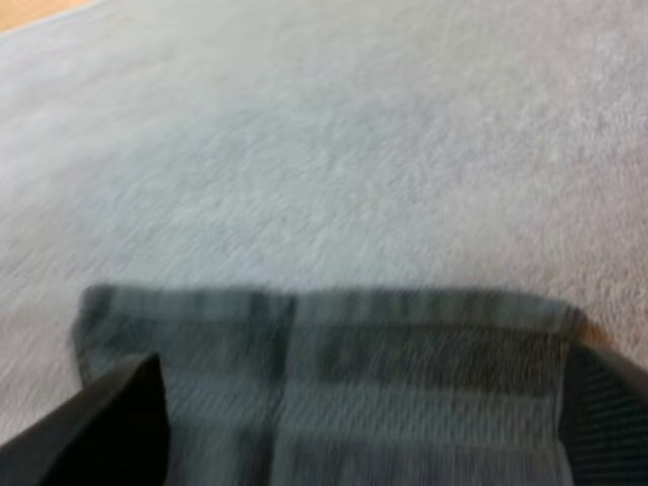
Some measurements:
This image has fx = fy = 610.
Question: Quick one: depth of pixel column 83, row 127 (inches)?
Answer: Pixel column 83, row 127 sits about 17.0 inches away.

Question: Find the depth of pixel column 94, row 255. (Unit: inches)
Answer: Roughly 15.4 inches from the viewpoint.

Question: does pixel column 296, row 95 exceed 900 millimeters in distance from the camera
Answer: No.

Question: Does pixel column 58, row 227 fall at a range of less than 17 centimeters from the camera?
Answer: No.

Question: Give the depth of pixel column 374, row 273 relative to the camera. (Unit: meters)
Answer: Depth: 0.312 meters.

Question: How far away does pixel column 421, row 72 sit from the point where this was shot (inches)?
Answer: About 13.2 inches.

